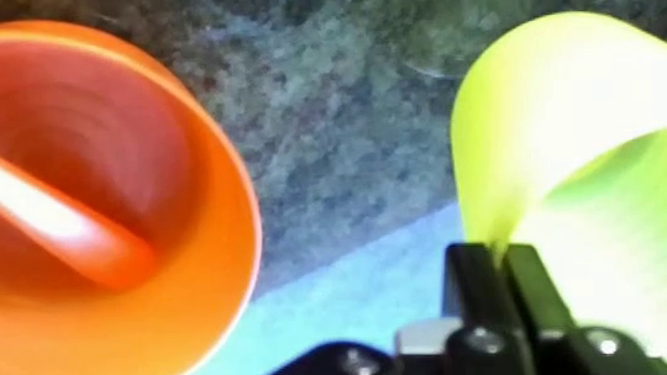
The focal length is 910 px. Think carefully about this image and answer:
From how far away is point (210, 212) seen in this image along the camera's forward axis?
275mm

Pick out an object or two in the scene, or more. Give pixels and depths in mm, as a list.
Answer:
- lime cup (612, 86): 173 mm

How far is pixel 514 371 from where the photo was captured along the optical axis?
4.70 inches

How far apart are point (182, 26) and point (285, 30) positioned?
0.03m

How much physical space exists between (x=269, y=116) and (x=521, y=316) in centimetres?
15.5

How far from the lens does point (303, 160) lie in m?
0.29

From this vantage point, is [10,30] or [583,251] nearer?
[10,30]

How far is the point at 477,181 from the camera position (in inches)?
7.51

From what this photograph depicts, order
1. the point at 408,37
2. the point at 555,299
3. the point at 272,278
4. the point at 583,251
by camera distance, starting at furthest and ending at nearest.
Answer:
1. the point at 272,278
2. the point at 408,37
3. the point at 583,251
4. the point at 555,299

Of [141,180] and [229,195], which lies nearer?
[229,195]

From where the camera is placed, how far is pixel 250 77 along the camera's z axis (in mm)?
277

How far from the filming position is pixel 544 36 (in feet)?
0.71

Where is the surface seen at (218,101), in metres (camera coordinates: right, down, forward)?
(-0.036, -0.026, 0.279)

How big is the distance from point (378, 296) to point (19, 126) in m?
0.13

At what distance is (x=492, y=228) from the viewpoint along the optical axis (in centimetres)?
17.4

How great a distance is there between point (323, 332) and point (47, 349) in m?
0.10

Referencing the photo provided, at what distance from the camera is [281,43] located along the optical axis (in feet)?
0.90

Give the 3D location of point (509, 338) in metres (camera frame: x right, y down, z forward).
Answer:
(0.025, 0.022, 0.129)
